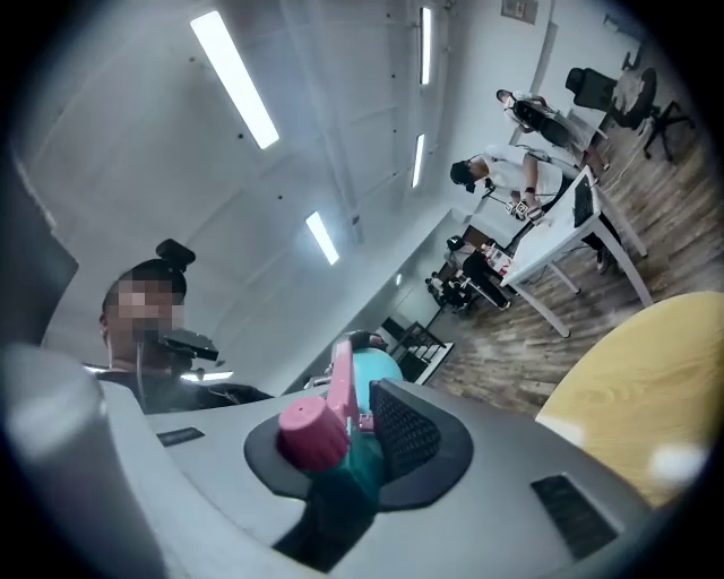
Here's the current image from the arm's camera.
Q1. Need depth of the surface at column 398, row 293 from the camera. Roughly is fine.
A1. 519 cm

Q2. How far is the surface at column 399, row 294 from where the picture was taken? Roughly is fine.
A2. 519 cm

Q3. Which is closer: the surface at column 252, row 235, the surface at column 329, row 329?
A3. the surface at column 252, row 235

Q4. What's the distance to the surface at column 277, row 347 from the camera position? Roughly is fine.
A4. 423 cm

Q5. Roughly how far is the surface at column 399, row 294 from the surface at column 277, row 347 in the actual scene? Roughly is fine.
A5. 383 cm

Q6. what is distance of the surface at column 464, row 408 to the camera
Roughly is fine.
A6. 6 cm

